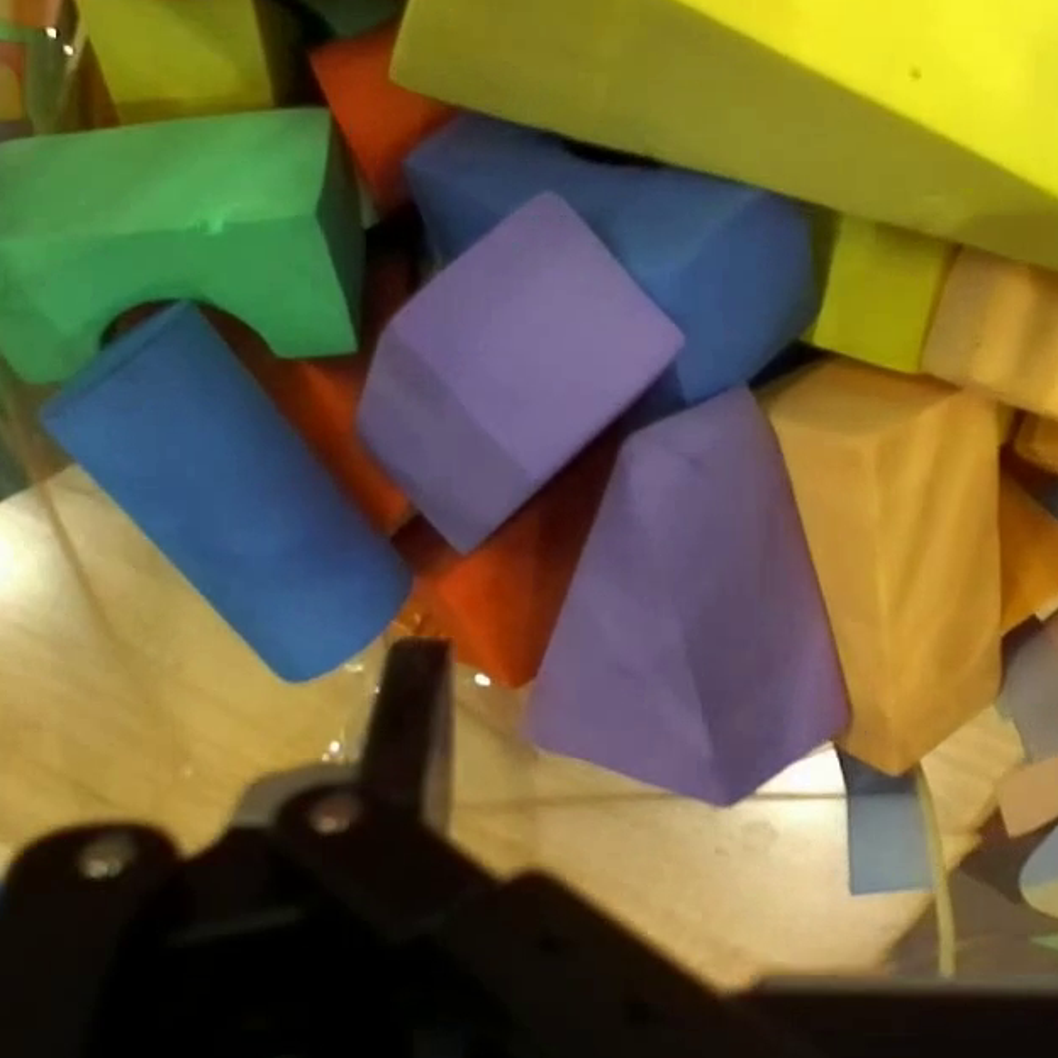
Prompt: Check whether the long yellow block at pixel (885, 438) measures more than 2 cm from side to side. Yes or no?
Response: Yes

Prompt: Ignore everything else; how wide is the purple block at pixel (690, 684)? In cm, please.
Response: 5.4 cm

